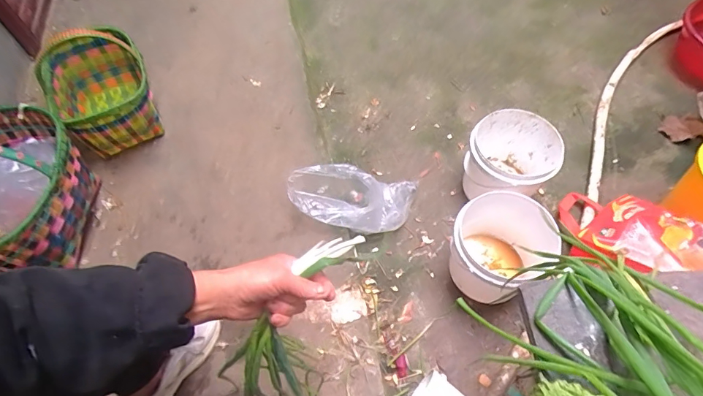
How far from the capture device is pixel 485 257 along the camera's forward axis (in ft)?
3.306

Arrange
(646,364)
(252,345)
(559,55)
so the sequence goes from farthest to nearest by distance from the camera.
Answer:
(559,55), (252,345), (646,364)

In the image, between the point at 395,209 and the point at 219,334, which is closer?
the point at 219,334

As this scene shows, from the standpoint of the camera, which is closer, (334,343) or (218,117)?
(334,343)

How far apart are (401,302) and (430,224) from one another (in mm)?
219

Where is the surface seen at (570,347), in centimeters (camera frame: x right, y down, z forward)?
(26.0, 17.8, 49.1)

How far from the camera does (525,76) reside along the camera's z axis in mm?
1297

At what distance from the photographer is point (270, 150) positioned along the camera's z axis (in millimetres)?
1139

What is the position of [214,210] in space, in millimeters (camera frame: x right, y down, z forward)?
(-339, 32, 1023)

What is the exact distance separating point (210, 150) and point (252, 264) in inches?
29.90

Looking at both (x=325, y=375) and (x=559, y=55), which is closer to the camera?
(x=325, y=375)

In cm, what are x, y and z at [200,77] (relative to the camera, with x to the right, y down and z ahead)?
(-50.4, -40.4, 138.0)

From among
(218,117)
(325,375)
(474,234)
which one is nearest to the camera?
(325,375)

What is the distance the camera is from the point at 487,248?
100.3cm

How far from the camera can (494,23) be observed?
1410mm

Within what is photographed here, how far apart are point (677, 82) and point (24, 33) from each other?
78.15 inches

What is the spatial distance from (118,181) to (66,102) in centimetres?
28.7

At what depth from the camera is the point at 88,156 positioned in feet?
3.653

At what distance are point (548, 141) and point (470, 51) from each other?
1.569ft

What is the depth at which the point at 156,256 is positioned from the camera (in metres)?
0.433

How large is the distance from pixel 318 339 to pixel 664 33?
1.433 m

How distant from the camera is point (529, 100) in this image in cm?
125.6

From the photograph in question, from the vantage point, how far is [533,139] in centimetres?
104.2
